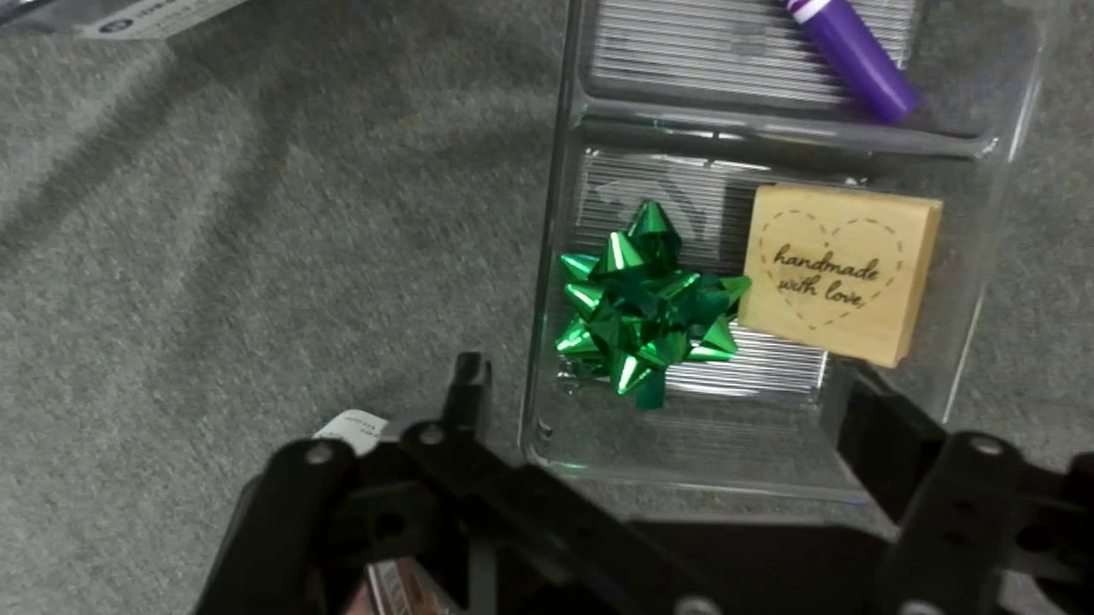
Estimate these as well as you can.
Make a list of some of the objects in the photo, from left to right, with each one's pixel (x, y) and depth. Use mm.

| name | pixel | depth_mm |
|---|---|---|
| green gift bow | [638, 315] | 217 |
| clear plastic tray | [691, 107] | 226 |
| purple marker | [834, 27] | 208 |
| wooden stamp block | [840, 272] | 197 |

